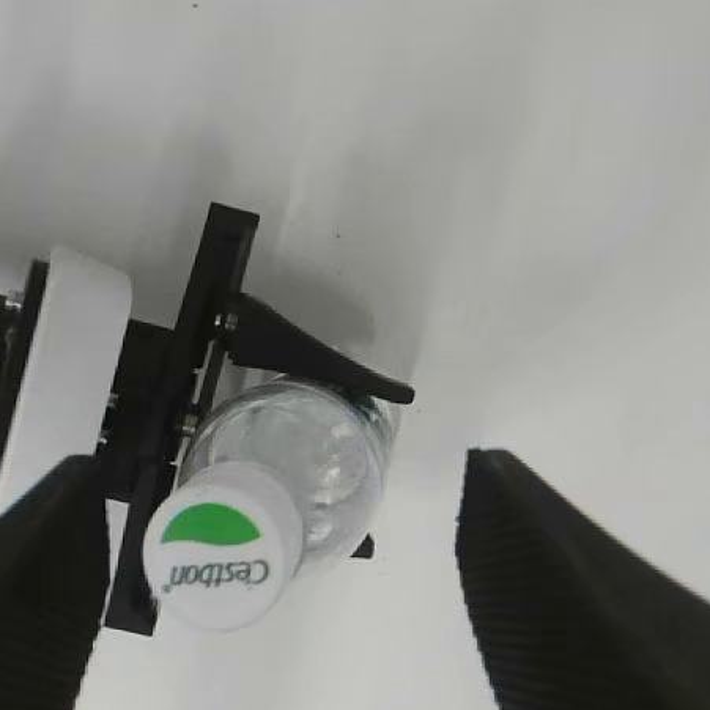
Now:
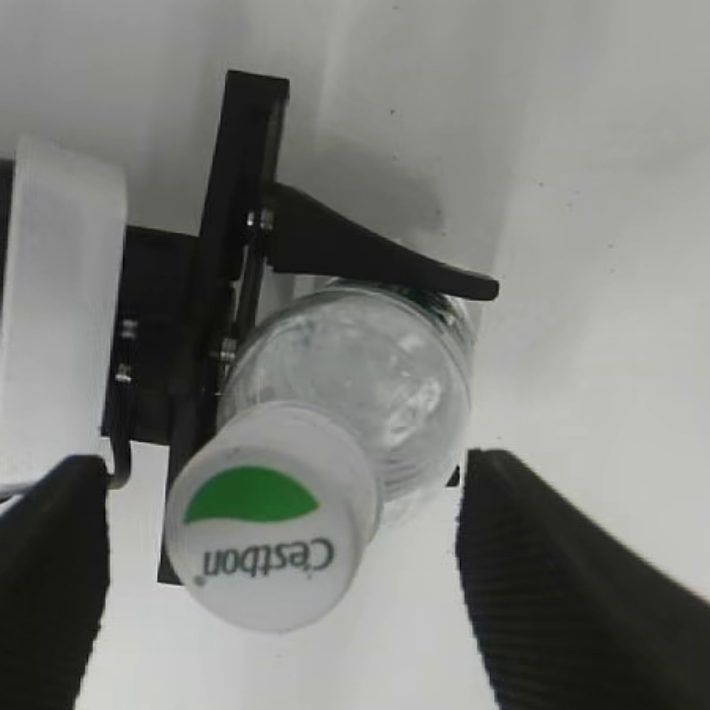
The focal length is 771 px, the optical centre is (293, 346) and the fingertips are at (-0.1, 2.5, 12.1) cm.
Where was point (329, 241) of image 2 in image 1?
[280, 344]
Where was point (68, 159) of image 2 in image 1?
[92, 267]
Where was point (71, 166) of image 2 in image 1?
[94, 272]
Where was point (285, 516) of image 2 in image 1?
[235, 541]
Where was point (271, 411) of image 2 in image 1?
[228, 468]
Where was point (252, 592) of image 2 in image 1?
[206, 599]
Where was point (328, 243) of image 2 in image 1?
[279, 345]
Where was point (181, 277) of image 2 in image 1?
[156, 361]
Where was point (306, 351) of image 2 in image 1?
[255, 430]
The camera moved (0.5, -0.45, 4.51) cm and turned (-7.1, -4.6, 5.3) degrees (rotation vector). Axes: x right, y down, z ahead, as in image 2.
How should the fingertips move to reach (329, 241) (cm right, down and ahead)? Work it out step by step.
Match in image 1: (280, 344)
Lens distortion: small
Corrected for the turn = (280, 344) rotated by (7.1, 4.6, -5.3) degrees = (338, 246)
Shift in x = 338 - 329 = 9 px, too small to triangulate
Estimated depth: about 21.2 cm
Right of the camera = (x - centre x) * depth / focal length = (329 - 293) * 21.2 / 771 = 1.0 cm
Down from the camera = (y - centre y) * depth / focal length = (241 - 346) * 21.2 / 771 = -2.9 cm
From the fingertips = (right, down, depth) - fingertips = (1.0, -2.9, 21.2) - (-0.1, 2.5, 12.1) = (1.1, -5.4, 9.1) cm
Between the fingers? no
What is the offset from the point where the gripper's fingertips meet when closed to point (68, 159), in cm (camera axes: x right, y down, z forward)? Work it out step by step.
Match in image 1: (92, 267)
Lens distortion: small
Corrected for the turn = (92, 267) rotated by (7.1, 4.6, -5.3) degrees = (143, 187)
Shift in x = 143 - 68 = 75 px
Pixels from centre = 143 - 293 = -150 px
Depth = (focal length * move right - pixels from centre * move ahead) / shift = (771 * 0.5 - (-150) * 4.51) / 75 = (385.5 - (-676.5)) / 75 = 1062 / 75 = 14.2 cm
Right of the camera = (x - centre x) * depth / focal length = (68 - 293) * 14.2 / 771 = -4.1 cm
Down from the camera = (y - centre y) * depth / focal length = (159 - 346) * 14.2 / 771 = -3.4 cm
From the fingertips = (right, down, depth) - fingertips = (-4.1, -3.4, 14.2) - (-0.1, 2.5, 12.1) = (-4.0, -5.9, 2.1) cm
Between the fingers? no
